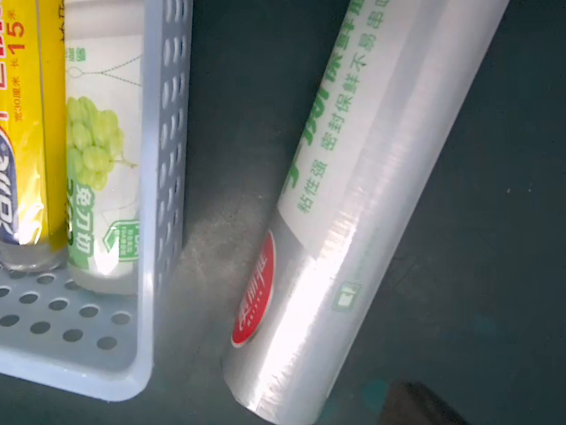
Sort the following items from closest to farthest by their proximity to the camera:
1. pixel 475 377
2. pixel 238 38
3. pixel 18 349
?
pixel 18 349 < pixel 238 38 < pixel 475 377

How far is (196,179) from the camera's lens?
0.23 m

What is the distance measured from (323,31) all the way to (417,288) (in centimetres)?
11.9

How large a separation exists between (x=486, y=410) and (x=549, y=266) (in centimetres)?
7.2

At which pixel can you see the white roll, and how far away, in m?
(412, 68), 0.173 m

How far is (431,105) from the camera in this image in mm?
177

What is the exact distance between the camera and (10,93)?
0.17 meters

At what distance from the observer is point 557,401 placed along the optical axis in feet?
0.87

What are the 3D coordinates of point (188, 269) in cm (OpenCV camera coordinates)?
(-5.0, 2.8, 24.9)

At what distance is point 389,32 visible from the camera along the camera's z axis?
172 millimetres

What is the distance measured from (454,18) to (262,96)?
8.3cm

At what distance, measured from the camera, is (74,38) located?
16.2 centimetres

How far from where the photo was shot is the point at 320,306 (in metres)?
0.20

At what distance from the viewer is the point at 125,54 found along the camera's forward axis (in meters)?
0.17

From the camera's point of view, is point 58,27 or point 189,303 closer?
point 58,27

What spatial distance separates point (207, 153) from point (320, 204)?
0.07 meters

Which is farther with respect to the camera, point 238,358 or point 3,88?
point 238,358

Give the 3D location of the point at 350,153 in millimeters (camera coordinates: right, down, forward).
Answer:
(22, -21, 183)
